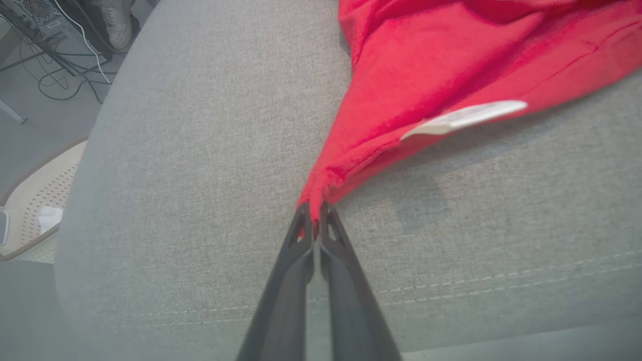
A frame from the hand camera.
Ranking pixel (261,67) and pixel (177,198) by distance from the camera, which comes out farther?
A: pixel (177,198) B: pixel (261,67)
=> B
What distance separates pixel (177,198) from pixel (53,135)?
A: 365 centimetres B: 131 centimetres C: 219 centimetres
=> B
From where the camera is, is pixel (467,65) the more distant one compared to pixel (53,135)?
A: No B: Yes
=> A
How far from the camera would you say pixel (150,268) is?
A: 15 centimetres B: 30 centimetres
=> A
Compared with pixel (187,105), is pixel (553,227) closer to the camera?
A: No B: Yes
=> B
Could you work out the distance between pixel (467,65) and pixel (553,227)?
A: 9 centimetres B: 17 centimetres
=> A
